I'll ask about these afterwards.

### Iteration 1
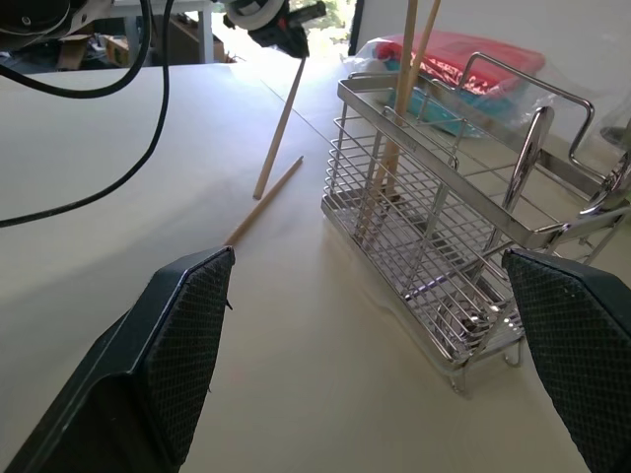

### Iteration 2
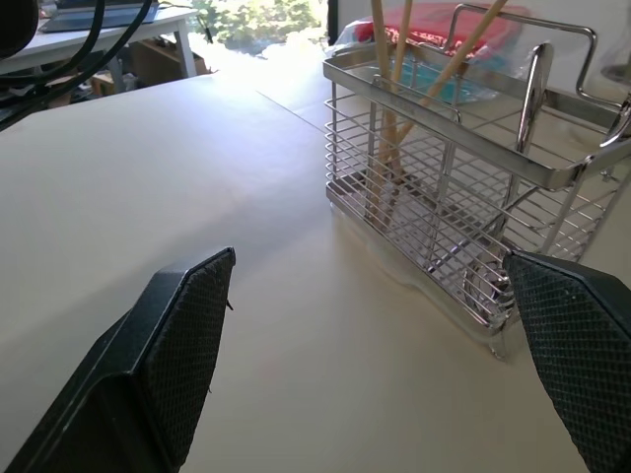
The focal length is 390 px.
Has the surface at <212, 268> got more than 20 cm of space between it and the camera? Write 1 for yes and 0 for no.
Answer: 0
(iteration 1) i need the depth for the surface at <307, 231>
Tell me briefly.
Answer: The depth is 38.0 cm.
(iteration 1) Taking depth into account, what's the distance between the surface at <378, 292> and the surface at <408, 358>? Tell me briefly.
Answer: Roughly 6.4 cm.
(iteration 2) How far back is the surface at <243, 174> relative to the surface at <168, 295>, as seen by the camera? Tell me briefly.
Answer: About 37.4 cm further away.
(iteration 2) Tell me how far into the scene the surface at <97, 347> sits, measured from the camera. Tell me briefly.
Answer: About 6.2 cm from the camera.
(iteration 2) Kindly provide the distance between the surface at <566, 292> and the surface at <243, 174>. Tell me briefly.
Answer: Estimated: 39.9 cm.
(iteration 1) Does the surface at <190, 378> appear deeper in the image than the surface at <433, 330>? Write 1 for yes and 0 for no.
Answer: 0
